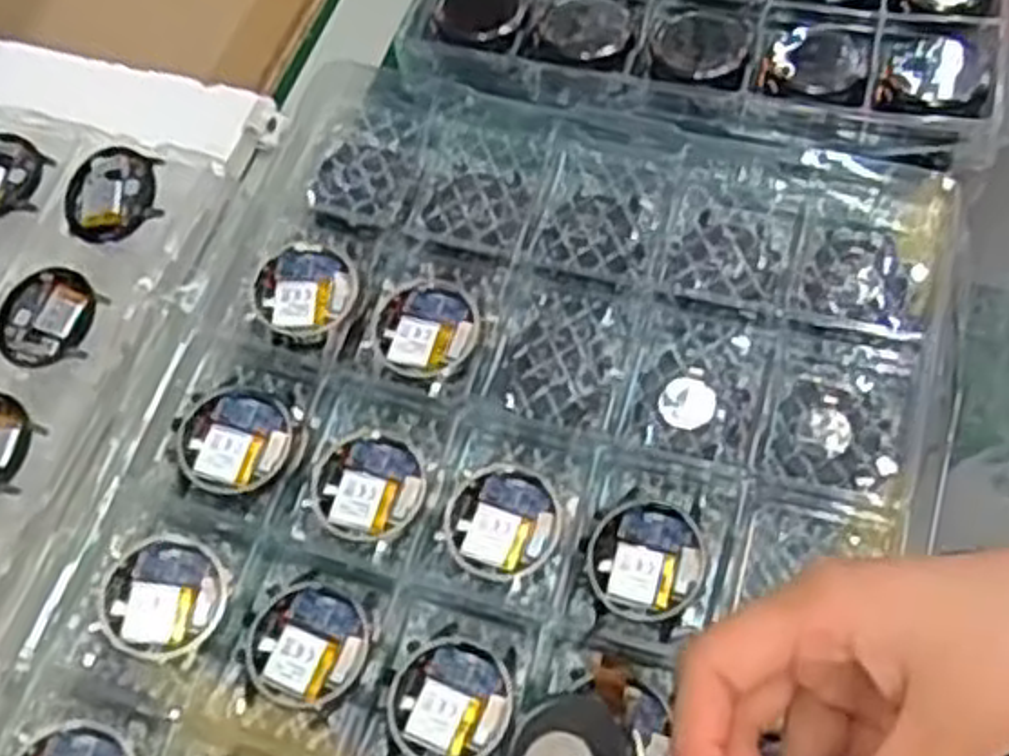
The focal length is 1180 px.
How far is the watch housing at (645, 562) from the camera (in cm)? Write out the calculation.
Endpoints: (648, 500), (648, 624)
True size ≈ 4.7 cm
Apparent size = 624 - 500 = 124 px
Depth = focal length · true size / apparent size = 1180 · 4.7 / 124 = 44.7 cm
